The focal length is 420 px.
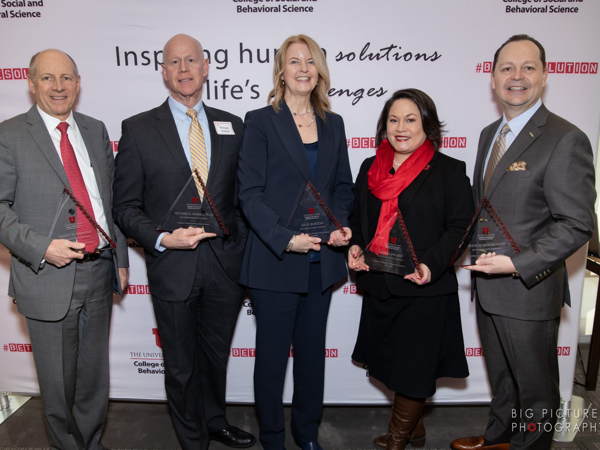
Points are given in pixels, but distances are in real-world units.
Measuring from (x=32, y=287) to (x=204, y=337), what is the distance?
3.05 ft

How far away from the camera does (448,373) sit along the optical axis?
2249 millimetres

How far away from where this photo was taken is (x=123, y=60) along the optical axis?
2.70 metres

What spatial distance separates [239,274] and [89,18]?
6.30 feet

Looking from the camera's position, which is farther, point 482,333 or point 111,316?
point 111,316

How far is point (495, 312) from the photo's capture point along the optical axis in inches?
85.0

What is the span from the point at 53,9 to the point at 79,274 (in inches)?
69.0

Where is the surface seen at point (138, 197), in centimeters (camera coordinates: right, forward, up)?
(-84, 216, 15)

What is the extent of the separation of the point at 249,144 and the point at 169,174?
439 millimetres

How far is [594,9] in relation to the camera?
2653mm

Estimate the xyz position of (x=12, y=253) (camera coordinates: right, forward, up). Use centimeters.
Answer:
(-144, 207, -14)

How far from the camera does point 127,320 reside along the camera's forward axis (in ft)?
9.97

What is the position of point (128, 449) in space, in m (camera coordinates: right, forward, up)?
(-1.09, 2.64, -1.43)

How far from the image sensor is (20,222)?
2.08m

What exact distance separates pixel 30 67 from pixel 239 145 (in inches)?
43.5

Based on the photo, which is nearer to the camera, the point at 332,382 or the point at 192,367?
the point at 192,367

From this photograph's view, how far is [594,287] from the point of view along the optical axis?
423cm

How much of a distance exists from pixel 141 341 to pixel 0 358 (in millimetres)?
1098

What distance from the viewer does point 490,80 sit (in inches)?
109

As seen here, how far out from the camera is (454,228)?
83.2 inches

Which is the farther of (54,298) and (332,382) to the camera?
(332,382)
